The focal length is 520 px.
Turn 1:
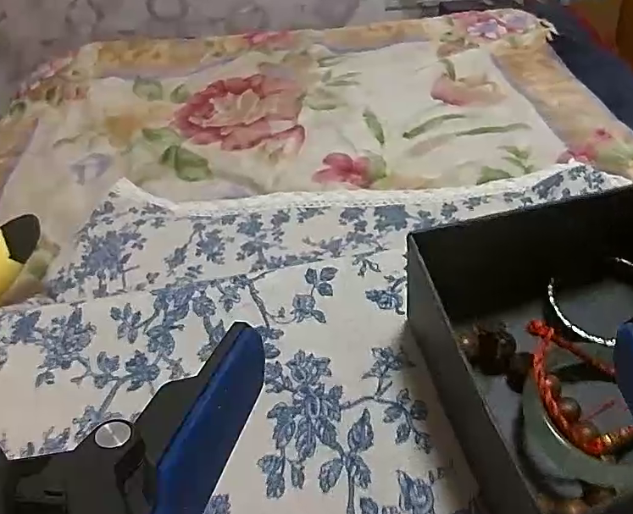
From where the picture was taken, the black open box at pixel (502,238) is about 8.5 in away.
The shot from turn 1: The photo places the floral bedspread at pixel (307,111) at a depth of 37.7 in.
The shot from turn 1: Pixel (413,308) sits 8.8 in from the camera.
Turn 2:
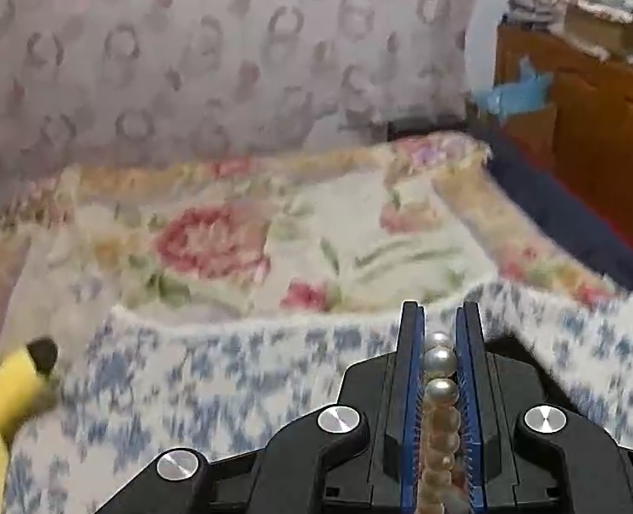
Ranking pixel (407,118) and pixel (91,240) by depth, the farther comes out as pixel (407,118).
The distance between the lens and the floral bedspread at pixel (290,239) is 44.7 in.
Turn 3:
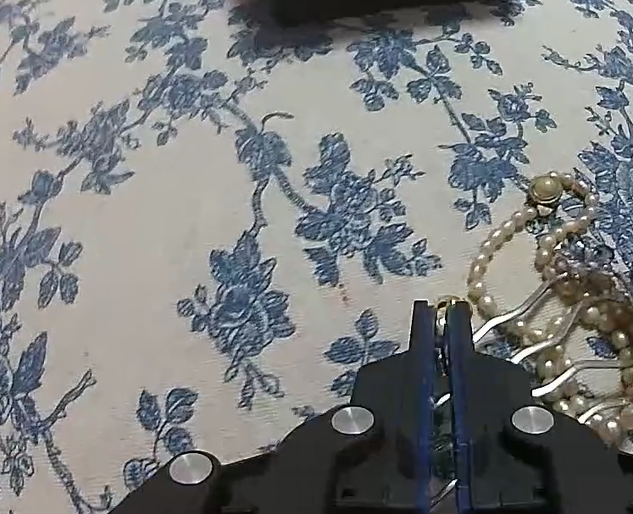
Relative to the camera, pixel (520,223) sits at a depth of 6.0 in.
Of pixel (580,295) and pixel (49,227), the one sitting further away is pixel (49,227).
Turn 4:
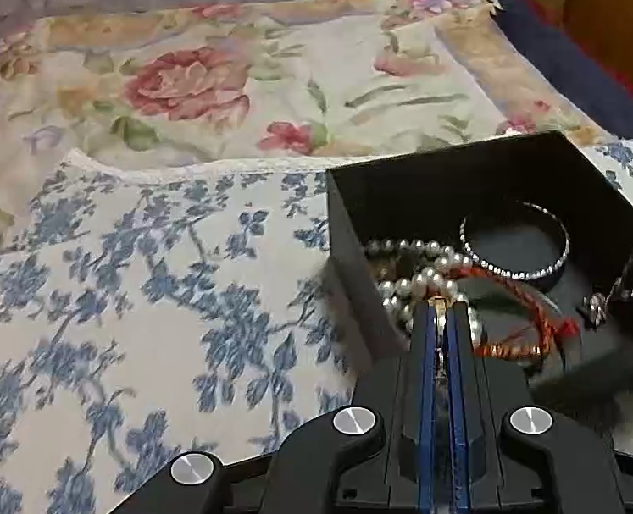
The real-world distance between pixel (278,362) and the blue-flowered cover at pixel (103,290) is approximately 4.2 in.
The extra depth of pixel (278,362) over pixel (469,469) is 6.3 in.
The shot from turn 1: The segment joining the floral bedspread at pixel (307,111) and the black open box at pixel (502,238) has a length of 31.2 in.
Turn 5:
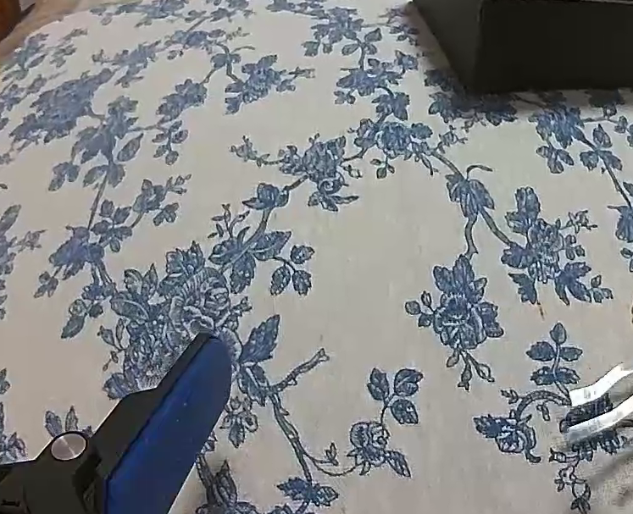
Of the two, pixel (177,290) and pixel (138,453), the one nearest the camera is pixel (138,453).
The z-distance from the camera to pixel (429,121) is 9.4 in.
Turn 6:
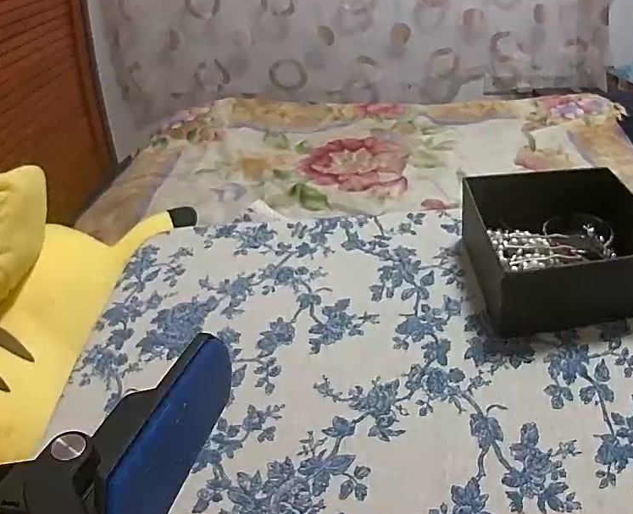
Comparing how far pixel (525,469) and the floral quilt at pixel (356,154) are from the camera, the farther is the floral quilt at pixel (356,154).
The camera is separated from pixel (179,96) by 86.2 in.
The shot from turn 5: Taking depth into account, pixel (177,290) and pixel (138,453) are 4.2 in apart.
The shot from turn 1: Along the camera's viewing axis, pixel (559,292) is 9.5 in out.
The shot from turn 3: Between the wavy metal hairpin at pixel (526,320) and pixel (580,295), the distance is 0.7 in.
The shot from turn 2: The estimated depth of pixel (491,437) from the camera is 3.2 in.
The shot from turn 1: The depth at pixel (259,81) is 41.6 in.
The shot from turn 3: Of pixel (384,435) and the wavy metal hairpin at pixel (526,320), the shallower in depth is pixel (384,435).
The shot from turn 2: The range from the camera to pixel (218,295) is 38.3 in.
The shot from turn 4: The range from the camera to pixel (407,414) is 3.4 in.
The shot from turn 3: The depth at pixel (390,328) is 5.5 in.
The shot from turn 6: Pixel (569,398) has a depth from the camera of 10.9 in.
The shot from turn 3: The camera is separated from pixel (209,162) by 6.8 in.
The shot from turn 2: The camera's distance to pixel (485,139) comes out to 59.1 in.
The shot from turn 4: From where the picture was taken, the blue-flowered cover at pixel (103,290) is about 10.5 in away.
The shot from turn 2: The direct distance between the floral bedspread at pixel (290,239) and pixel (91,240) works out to 18.2 in.
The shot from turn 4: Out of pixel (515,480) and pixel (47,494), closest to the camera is pixel (515,480).
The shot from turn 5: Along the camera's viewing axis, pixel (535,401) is 5.8 in out.
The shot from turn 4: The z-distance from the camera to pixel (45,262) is 11.0 in.
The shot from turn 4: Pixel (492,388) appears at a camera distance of 3.6 in.
